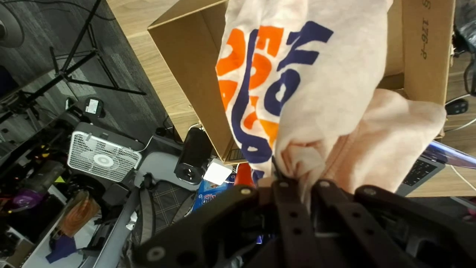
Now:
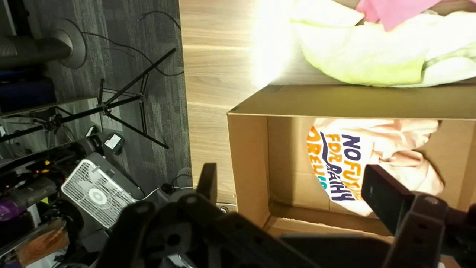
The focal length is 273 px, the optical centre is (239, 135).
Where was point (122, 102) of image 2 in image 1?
[79, 63]
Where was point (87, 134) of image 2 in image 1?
[66, 108]
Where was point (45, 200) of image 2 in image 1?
[60, 179]
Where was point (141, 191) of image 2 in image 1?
[140, 143]
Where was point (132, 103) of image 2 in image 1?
[91, 62]
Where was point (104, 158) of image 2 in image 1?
[92, 124]
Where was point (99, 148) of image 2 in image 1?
[83, 117]
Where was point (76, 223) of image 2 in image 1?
[97, 189]
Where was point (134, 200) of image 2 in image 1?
[137, 152]
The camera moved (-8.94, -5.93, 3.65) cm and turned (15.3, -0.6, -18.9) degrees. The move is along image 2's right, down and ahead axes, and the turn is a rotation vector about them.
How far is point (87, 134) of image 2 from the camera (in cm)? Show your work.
In image 1: (66, 108)
Lens distortion: small
With the camera's turn undone = (66, 108) rotated by (-15.3, 0.6, 18.9) degrees = (79, 127)
Parallax in x = 79 - 87 = -8 px, too small to triangulate
Estimated depth: about 208.1 cm
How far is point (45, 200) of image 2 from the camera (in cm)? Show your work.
In image 1: (60, 179)
Lens distortion: small
With the camera's turn undone = (60, 179) rotated by (-15.3, 0.6, 18.9) degrees = (38, 192)
Parallax in y = 192 - 200 = -8 px, too small to triangulate
Estimated depth: about 245.6 cm
